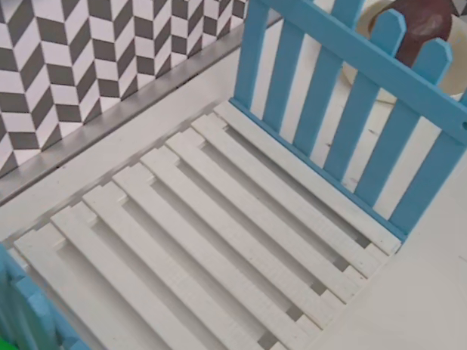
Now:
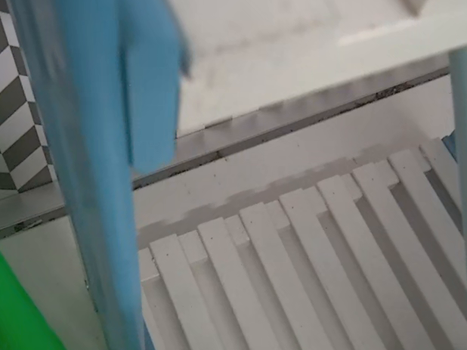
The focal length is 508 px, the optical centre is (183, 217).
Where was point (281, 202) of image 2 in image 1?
[115, 181]
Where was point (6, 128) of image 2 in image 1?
out of view
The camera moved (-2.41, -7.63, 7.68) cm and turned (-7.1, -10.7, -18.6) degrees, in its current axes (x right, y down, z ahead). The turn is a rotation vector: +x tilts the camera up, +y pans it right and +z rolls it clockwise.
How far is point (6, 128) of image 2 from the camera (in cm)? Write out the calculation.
Same point in image 1: out of view, so can't triangulate
Depth by eye ~ 30.6 cm
